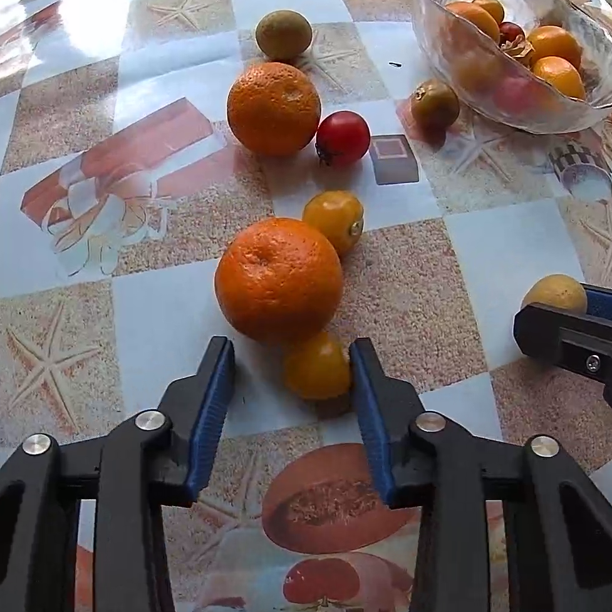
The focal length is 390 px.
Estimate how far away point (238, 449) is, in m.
0.114
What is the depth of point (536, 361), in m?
0.126
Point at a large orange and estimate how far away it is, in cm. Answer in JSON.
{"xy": [279, 279], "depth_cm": 10.3}
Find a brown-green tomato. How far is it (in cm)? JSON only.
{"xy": [435, 103], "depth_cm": 14.9}
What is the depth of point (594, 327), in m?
0.088
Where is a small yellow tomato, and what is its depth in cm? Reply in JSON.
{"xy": [317, 366], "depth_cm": 11.1}
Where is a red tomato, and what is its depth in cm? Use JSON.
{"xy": [343, 137], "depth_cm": 13.9}
